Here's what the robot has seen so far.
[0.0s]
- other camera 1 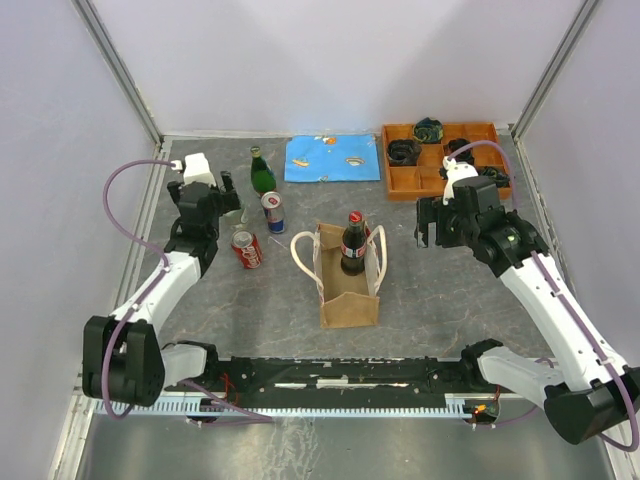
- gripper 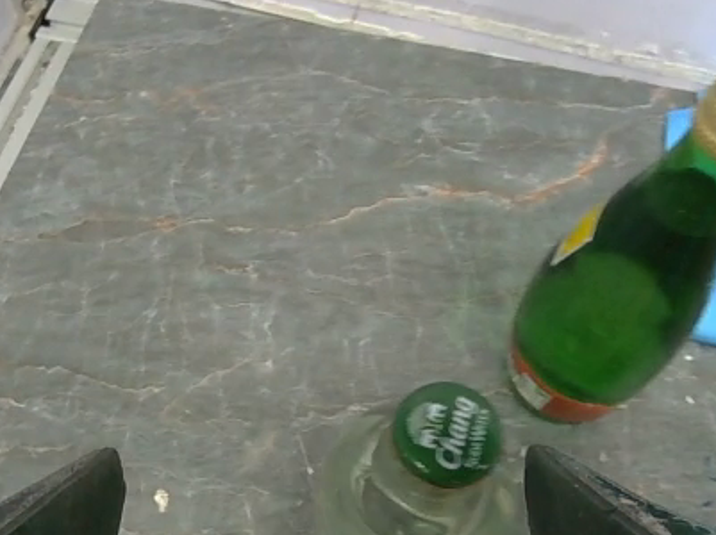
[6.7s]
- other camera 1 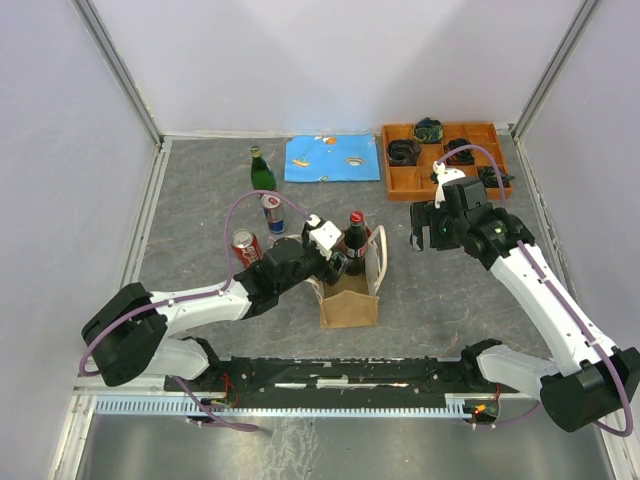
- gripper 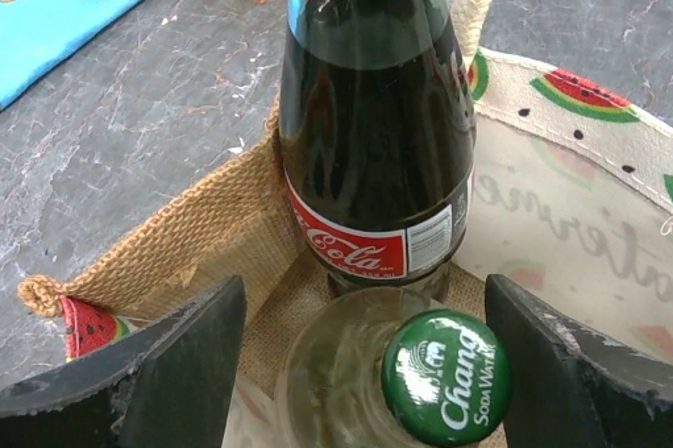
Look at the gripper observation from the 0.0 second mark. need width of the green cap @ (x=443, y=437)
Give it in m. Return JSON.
{"estimate_m": 0.026}

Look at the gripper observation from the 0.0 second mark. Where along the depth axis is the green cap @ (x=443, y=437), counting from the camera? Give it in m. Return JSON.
{"estimate_m": 0.165}

